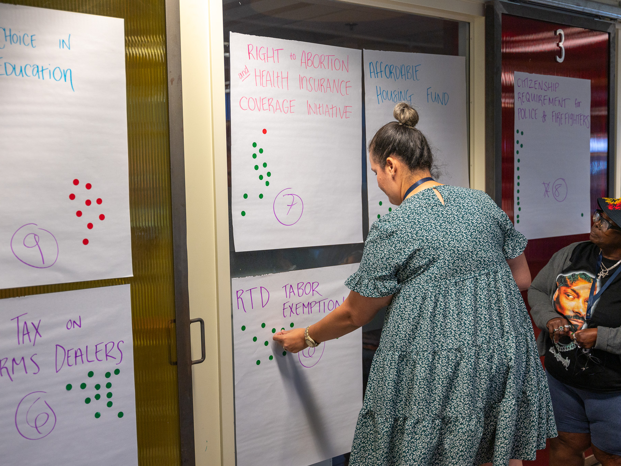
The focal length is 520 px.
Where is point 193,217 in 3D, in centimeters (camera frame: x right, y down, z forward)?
(-34, -5, 151)

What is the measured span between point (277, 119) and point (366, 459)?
1.03 m

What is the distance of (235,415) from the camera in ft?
5.33

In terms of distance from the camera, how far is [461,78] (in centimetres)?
209

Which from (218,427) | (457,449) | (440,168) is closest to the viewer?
(457,449)

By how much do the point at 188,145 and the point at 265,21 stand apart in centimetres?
48

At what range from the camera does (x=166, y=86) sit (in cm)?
145

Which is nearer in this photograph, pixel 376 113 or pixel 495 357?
pixel 495 357

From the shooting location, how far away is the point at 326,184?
69.4 inches

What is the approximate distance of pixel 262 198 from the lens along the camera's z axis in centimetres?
163

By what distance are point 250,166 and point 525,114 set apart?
133cm

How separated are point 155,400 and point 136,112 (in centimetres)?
81

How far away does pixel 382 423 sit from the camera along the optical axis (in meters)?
1.36

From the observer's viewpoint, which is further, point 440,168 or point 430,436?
point 440,168

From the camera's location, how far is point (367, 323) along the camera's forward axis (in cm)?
179

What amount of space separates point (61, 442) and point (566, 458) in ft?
6.09

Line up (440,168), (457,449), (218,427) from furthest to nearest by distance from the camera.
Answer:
(440,168) → (218,427) → (457,449)

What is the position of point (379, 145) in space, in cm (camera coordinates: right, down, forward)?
(20, -25, 149)

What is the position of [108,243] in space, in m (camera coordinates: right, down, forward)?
(-0.54, 0.03, 1.37)

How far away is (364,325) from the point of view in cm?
180

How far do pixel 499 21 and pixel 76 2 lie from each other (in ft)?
5.20

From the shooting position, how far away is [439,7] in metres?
1.98

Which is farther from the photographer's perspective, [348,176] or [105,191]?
[348,176]
